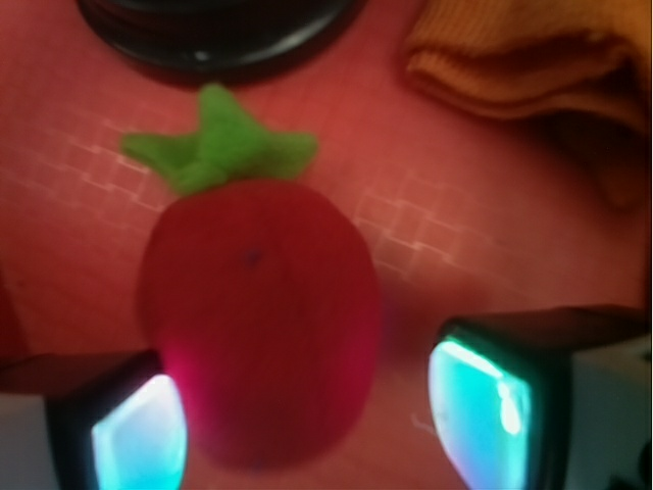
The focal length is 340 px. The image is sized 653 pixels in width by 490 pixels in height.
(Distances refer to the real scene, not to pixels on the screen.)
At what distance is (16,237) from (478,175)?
0.124 meters

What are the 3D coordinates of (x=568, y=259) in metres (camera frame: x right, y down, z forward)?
(0.068, 0.003, 0.084)

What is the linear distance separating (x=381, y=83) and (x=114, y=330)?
0.310ft

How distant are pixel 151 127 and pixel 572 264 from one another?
116 millimetres

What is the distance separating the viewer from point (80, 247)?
8.6 centimetres

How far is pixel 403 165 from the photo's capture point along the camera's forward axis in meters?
0.085

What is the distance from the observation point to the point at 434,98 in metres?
0.085

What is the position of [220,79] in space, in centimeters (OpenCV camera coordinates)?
(-2.2, -4.2, 8.2)

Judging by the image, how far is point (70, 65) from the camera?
0.087m

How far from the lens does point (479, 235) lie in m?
0.085

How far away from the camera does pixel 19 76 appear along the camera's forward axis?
8.7cm

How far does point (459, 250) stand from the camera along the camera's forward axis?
3.33 inches

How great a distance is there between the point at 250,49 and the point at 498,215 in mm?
74

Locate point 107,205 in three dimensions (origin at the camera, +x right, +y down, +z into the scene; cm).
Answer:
(-5.3, -1.2, 8.6)

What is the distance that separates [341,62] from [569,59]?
2.02 inches

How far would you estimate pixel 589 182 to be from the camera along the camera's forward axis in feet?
0.276

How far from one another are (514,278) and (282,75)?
0.260ft

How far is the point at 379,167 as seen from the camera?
0.279 feet
